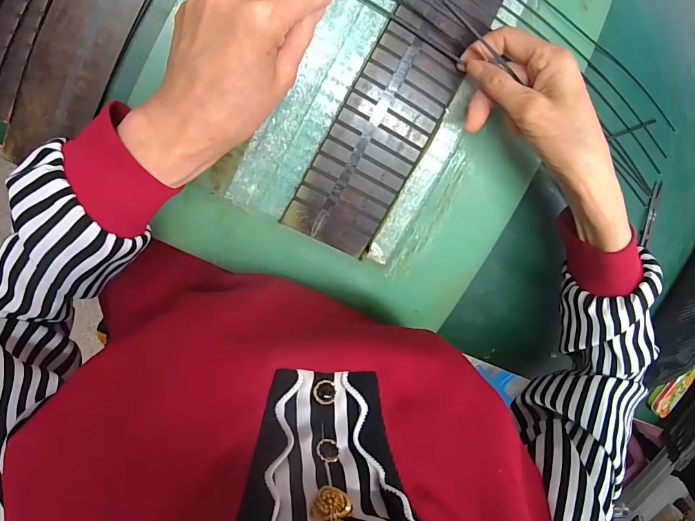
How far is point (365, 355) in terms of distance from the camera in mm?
225

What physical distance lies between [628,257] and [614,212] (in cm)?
4.4

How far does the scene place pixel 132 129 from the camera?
0.194 metres

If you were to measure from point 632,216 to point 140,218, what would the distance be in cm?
45.2

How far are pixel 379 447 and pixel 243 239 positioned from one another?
0.556 feet

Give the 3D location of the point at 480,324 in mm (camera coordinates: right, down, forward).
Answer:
(125, 60, 381)

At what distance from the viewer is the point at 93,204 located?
0.193 m

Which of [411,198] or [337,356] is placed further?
[411,198]

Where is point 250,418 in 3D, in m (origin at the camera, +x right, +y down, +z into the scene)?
(-0.042, 0.073, 0.180)

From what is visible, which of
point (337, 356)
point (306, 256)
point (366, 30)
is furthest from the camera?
point (306, 256)

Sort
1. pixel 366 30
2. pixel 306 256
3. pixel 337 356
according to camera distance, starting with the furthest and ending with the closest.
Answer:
1. pixel 306 256
2. pixel 366 30
3. pixel 337 356

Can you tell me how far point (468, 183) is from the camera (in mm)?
316

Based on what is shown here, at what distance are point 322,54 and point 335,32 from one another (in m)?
0.018

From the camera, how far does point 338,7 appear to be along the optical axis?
9.53 inches

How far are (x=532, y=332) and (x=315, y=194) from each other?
267 mm

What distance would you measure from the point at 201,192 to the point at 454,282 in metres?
0.214

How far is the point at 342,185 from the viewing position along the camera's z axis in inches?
11.48

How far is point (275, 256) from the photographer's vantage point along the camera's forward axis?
0.303m

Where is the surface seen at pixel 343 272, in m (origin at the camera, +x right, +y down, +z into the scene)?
(-0.003, 0.009, 0.321)

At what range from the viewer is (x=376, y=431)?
0.209 m

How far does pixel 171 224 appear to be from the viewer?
0.909 ft
